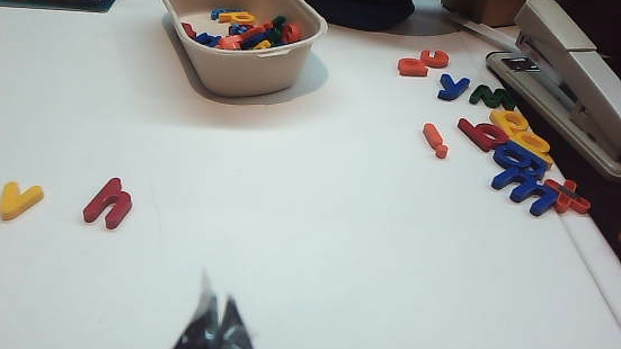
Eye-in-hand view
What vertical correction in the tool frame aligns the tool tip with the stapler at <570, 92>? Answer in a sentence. The gripper's vertical error to the stapler at <570, 92>, expressed in its own frame, is 104 mm down.
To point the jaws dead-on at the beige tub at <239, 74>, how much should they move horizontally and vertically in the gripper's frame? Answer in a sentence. It's 16 mm to the left and 87 mm down.
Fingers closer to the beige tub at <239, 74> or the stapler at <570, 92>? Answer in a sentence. It's the beige tub.
